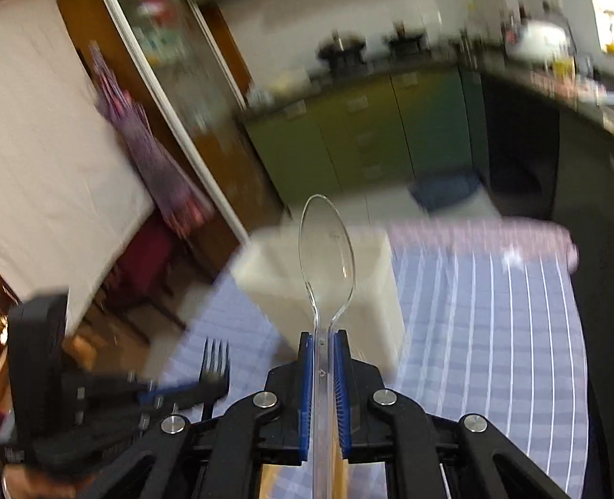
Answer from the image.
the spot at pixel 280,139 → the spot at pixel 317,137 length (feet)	0.7
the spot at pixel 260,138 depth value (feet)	5.4
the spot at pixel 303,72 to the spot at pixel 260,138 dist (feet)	1.7
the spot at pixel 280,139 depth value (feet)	5.4
